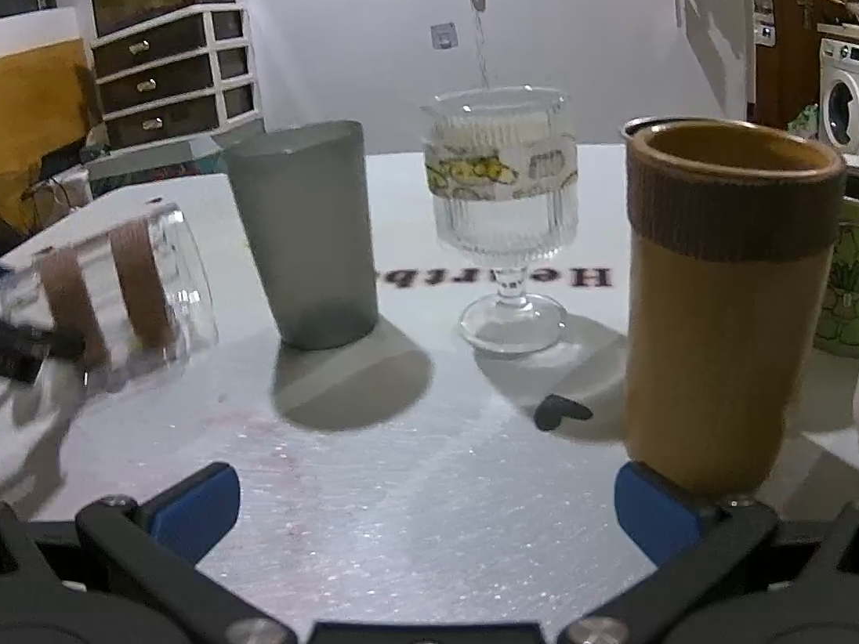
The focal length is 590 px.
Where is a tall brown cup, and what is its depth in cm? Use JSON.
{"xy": [726, 303], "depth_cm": 15.0}
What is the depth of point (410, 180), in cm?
57.7
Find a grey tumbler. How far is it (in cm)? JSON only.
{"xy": [306, 232], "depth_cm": 27.4}
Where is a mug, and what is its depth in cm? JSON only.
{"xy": [115, 287], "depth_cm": 27.3}
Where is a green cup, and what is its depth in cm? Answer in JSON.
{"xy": [853, 280], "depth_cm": 22.3}
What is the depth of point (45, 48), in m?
1.133
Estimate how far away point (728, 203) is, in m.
0.136
